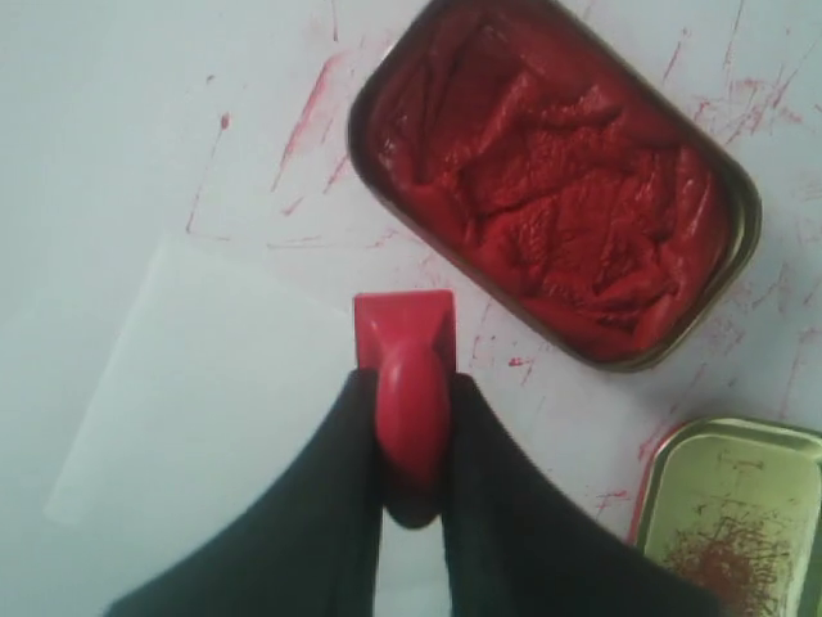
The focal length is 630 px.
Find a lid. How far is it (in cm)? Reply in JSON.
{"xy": [740, 513], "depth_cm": 23.1}
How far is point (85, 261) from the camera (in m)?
0.222
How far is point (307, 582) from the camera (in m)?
0.063
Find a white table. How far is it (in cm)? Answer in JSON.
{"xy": [308, 116], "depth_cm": 22.5}
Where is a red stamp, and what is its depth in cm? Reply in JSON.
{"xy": [407, 336], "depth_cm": 10.9}
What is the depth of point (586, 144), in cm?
21.4
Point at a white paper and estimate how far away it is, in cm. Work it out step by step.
Location: (204, 374)
Edges: (138, 545), (272, 277)
Apparent size = sqrt((272 - 138)^2 + (545 - 277)^2) = 300 px
Physical size ≈ 10.4 cm
Depth = focal length * physical size / apparent size = 630 * 10.4 / 300 = 21.8 cm
